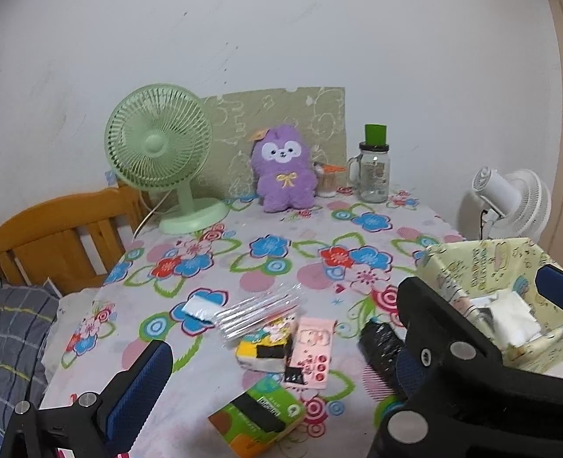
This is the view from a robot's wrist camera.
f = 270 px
Which one is less deep in the scene, point (236,428) or point (167,276)? Tell me briefly. Point (236,428).
Estimate depth: point (270,445). Tell me briefly. 0.175m, roughly.
Is point (398,121) or point (515,271) the nearer one? Tell me briefly. I'd say point (515,271).
How far off is point (411,340) from whoever took this picture? Tell me briefly. It's 0.072m away.
